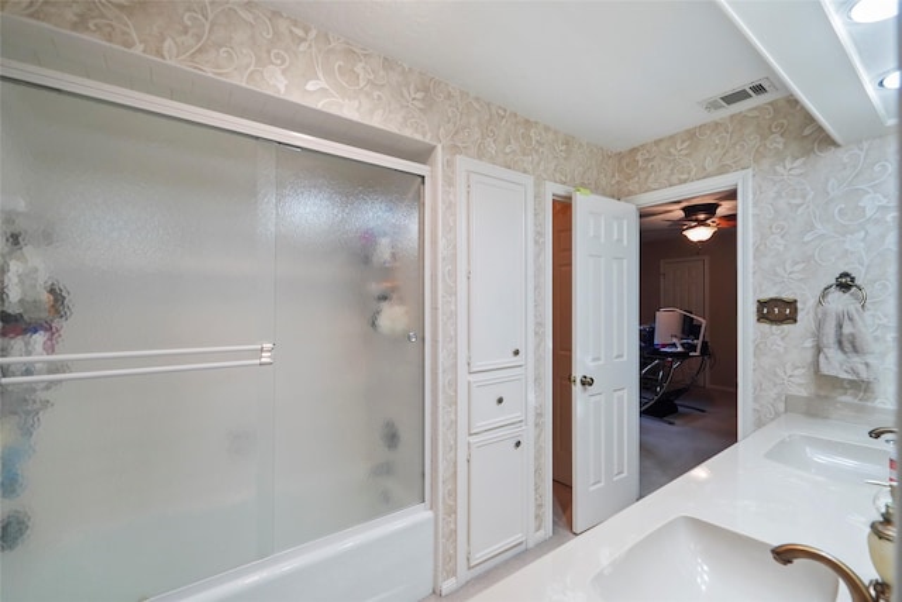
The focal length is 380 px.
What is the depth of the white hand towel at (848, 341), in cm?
164.9
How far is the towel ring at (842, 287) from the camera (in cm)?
170.4
